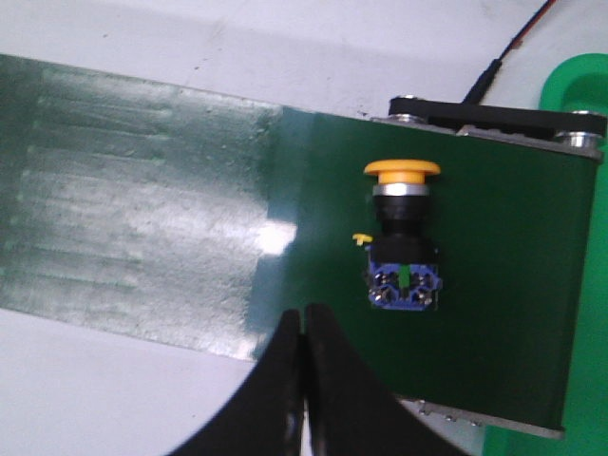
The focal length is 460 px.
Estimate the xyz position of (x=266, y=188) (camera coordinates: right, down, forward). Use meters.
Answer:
(-0.022, -0.016, 0.250)

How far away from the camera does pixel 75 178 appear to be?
253 millimetres

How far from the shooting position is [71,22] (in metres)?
0.33

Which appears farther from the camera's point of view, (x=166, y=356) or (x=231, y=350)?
(x=166, y=356)

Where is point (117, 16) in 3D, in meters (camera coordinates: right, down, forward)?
(-0.132, -0.140, 0.325)

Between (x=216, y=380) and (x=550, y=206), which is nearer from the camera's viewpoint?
(x=550, y=206)

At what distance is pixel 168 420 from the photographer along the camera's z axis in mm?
307

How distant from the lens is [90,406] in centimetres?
30.4

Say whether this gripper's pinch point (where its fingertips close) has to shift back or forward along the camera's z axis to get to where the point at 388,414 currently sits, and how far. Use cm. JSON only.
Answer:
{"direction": "back", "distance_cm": 4.7}

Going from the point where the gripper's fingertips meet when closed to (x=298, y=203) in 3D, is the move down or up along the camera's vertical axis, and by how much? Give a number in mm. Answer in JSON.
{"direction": "up", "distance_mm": 40}

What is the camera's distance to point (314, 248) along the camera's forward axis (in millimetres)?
247

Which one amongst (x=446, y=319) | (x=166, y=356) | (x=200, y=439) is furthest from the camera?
(x=166, y=356)

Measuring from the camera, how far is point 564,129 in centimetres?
25.1

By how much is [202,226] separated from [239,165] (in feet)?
0.12

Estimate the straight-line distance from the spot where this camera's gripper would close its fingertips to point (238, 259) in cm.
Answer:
13.6

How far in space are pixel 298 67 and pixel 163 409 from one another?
0.24 m

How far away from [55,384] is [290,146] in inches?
8.60

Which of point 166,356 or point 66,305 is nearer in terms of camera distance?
point 66,305

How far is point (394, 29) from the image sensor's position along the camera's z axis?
31.5cm

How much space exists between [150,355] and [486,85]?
284 millimetres

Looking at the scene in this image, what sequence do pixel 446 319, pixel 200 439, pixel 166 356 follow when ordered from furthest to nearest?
1. pixel 166 356
2. pixel 446 319
3. pixel 200 439

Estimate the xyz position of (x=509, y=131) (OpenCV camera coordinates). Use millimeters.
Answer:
(115, -49, 266)

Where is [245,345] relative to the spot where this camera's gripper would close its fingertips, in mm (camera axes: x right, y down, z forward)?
(-33, 35, 127)

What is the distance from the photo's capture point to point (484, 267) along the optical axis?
0.24 metres

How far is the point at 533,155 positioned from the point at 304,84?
0.15 metres

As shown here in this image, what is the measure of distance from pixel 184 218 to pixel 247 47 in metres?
0.14

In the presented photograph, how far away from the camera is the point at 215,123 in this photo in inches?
9.98
